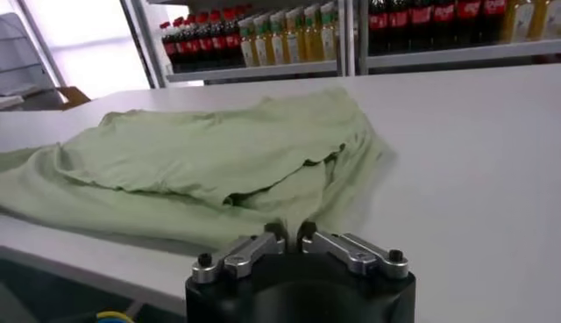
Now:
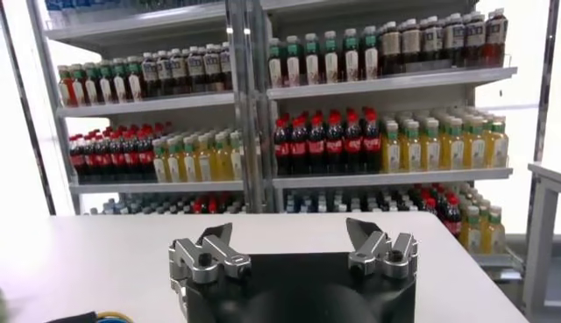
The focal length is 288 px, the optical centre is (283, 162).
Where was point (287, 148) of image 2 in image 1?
[385, 20]
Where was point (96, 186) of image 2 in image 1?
[189, 74]
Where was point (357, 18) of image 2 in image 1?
out of view
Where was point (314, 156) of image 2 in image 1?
[417, 27]
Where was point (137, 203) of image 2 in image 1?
hidden
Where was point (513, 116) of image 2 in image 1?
out of view
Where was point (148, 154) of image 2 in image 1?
[235, 37]
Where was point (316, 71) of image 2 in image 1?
out of view
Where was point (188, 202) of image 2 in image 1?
hidden
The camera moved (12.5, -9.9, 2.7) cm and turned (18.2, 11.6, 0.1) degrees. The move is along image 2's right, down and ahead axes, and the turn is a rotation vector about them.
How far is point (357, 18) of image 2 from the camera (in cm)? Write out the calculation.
In image 1: out of view, so can't triangulate
Depth ~ 127.4 cm
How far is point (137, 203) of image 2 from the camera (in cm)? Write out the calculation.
In image 1: hidden, so can't triangulate
Depth ~ 143.7 cm
